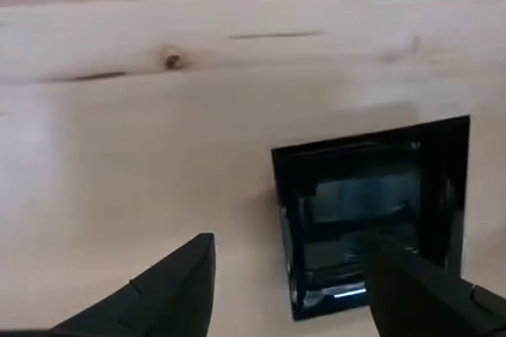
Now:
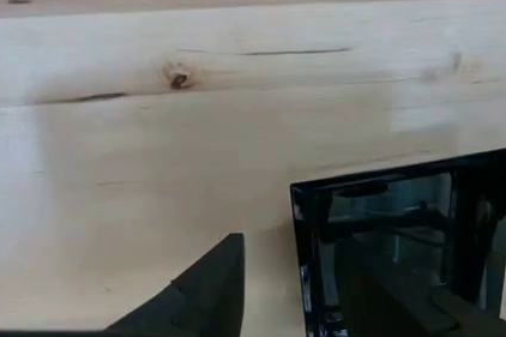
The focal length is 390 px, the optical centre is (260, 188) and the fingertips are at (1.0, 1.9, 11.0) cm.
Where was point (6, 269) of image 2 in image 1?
[19, 236]
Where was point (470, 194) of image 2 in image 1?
[430, 161]
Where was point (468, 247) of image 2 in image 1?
[433, 215]
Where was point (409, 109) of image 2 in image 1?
[373, 86]
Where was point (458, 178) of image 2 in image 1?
[417, 144]
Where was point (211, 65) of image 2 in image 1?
[201, 47]
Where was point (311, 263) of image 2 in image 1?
[294, 227]
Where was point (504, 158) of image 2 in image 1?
[457, 127]
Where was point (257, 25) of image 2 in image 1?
[240, 12]
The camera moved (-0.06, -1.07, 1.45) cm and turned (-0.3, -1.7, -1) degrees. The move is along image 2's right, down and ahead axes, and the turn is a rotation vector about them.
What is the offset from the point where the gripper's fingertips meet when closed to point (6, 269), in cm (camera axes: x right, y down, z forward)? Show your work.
In image 1: (19, 236)
Lens distortion: small
Corrected for the turn = (19, 236) rotated by (0.3, 1.7, 1) degrees = (34, 229)
Shift in y = 229 − 269 = -40 px
Pixels from centre = 229 − 188 = 41 px
Depth = (focal length × move down − pixels from centre × move ahead) / shift = (390 × (-1.07) − 41 × 1.45) / (-40) = (-417.3 − 59.45) / (-40) = -476.75 / (-40) = 11.9 cm
Right of the camera = (x − centre x) × depth / focal length = (6 − 260) × 11.9 / 390 = -7.8 cm
Down from the camera = (y − centre y) × depth / focal length = (269 − 188) × 11.9 / 390 = 2.5 cm
Offset = (right, down, depth) − fingertips = (-7.8, 2.5, 11.9) − (1.0, 1.9, 11.0) = (-8.8, 0.6, 0.9) cm
Is that point where the fingertips would close? no
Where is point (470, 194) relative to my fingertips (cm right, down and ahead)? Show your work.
In image 1: (430, 161)
Lens distortion: small
Corrected for the turn = (430, 161) rotated by (0.3, 1.7, 1) degrees = (444, 162)
Shift in y = 162 − 194 = -32 px
Pixels from centre = 162 − 188 = -26 px
Depth = (focal length × move down − pixels from centre × move ahead) / shift = (390 × (-1.07) − (-26) × 1.45) / (-32) = (-417.3 − (-37.7)) / (-32) = -379.6 / (-32) = 11.9 cm
Right of the camera = (x − centre x) × depth / focal length = (470 − 260) × 11.9 / 390 = 6.4 cm
Down from the camera = (y − centre y) × depth / focal length = (194 − 188) × 11.9 / 390 = 0.2 cm
Offset = (right, down, depth) − fingertips = (6.4, 0.2, 11.9) − (1.0, 1.9, 11.0) = (5.4, -1.7, 0.9) cm
Is that point where the fingertips would close? no
